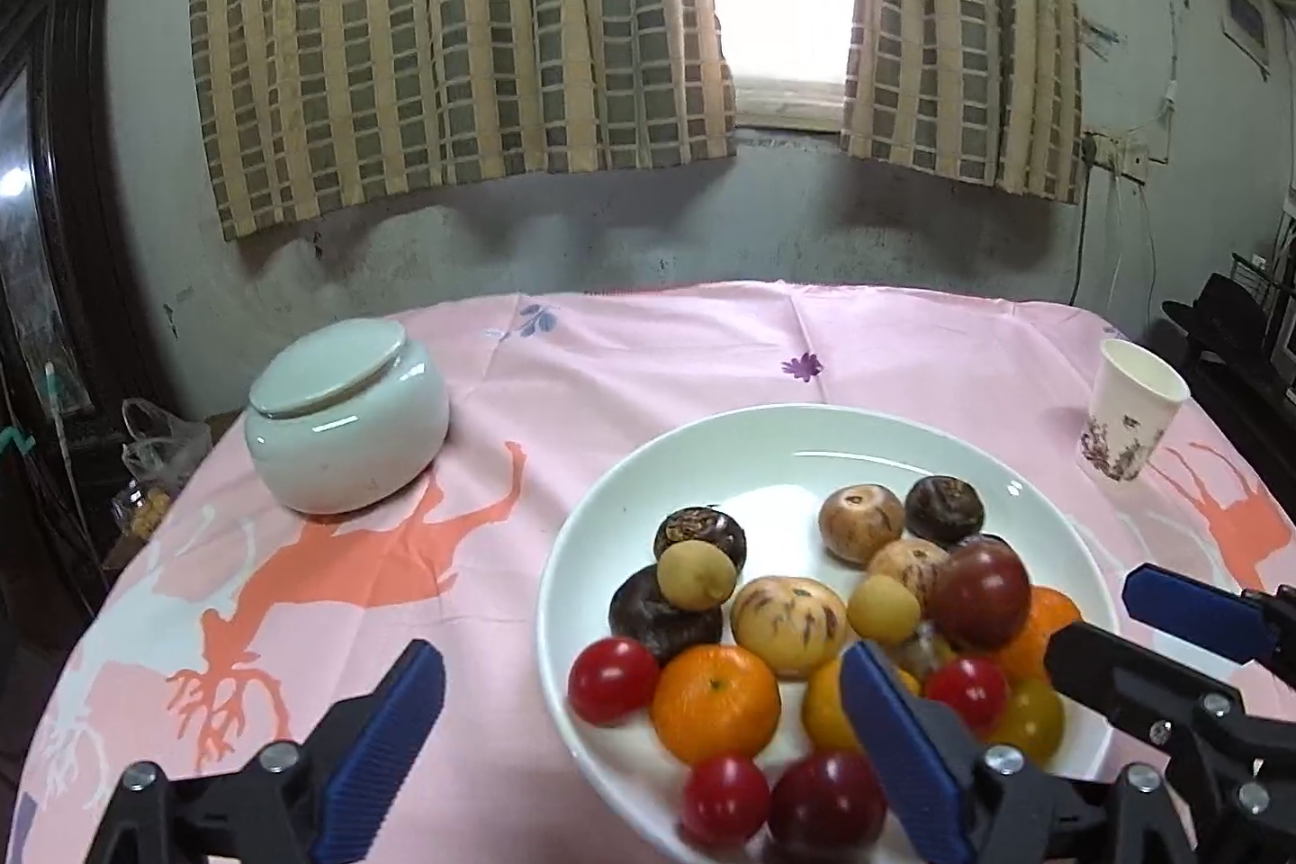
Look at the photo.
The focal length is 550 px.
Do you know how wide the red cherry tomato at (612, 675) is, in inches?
1.3 in
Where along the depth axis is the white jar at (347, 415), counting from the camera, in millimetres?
271 mm
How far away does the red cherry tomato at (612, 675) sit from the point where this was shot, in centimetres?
17.5 cm
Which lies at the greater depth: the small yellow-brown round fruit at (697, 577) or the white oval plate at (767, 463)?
the white oval plate
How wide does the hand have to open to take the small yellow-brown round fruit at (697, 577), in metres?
0.027 m
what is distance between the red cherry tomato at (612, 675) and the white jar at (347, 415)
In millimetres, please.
206 mm
